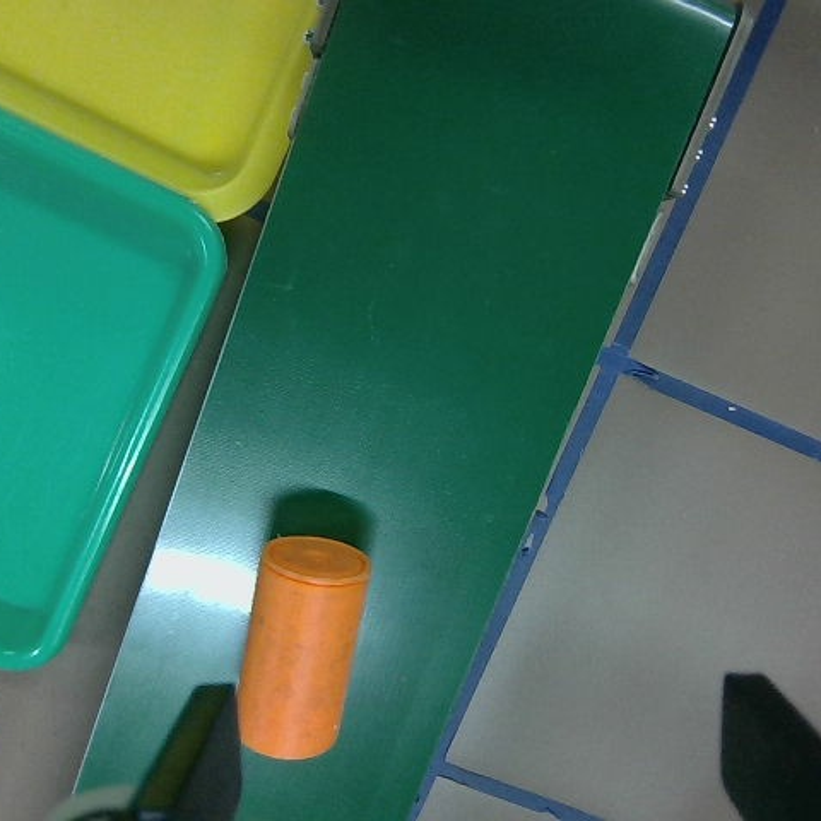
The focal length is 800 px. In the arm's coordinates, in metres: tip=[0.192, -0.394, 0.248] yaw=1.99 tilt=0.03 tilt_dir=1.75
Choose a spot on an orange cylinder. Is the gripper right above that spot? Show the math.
Orange cylinder: at (312, 580)
Where the gripper would land: (431, 493)
Offset right in the image ~ -0.050 m
Offset up in the image ~ -0.028 m
Image right, in the arm's axes = (cos(yaw), sin(yaw)) = (cos(1.99), sin(1.99)) = (-0.407, 0.913)
Image up, in the arm's axes = (-sin(yaw), cos(yaw)) = (-0.913, -0.407)
Move = offset right * image right + offset up * image up = -0.050 * (-0.407, 0.913) + (-0.028) * (-0.913, -0.407) = (0.046, -0.034) m
Target = tip + move = (0.192, -0.394) + (0.046, -0.034) = (0.238, -0.428) m
Length of the move = sqrt(0.046**2 + (-0.034)**2) = 0.057 m
Lined up (within 0.02 m)? 0.057 >= 0.02, so no
